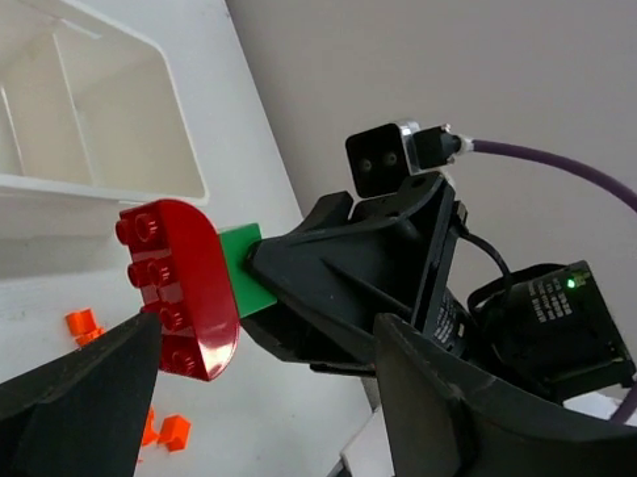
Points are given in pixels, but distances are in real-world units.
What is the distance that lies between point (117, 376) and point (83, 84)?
0.372 m

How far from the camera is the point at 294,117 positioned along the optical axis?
2.732 ft

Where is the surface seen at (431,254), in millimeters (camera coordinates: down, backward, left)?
(8, -245, -53)

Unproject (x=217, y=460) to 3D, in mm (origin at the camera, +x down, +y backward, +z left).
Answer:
(194, -435, 89)

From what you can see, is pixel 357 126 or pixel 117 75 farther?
pixel 357 126

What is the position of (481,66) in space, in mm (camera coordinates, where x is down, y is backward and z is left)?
(-236, -729, -223)

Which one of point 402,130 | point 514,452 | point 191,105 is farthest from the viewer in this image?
point 191,105

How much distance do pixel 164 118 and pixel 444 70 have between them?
0.475 m

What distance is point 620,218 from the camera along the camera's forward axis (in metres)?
0.676

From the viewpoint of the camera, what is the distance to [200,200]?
0.384 meters

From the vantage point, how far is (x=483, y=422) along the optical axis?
71 millimetres

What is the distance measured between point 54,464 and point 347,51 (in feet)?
2.599

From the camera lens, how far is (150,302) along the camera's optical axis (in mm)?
174

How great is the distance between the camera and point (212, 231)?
17.9cm

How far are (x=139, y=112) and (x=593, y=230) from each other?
58.1 centimetres

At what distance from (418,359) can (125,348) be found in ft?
0.214

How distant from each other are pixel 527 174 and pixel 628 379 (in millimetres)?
490

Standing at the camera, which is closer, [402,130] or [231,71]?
[402,130]

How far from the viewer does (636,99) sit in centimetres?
66.6

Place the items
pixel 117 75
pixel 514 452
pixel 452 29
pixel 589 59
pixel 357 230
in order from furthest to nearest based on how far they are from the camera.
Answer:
pixel 452 29
pixel 589 59
pixel 117 75
pixel 357 230
pixel 514 452

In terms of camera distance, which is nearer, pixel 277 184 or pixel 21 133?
pixel 21 133

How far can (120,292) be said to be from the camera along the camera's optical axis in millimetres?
406

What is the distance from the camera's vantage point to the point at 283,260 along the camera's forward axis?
0.644 feet
